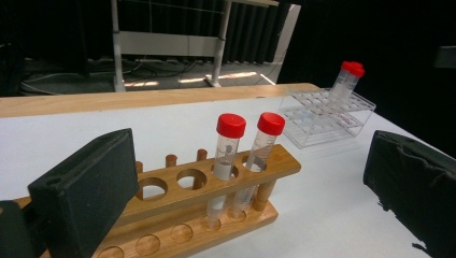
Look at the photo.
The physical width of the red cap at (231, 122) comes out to 2.0 centimeters.
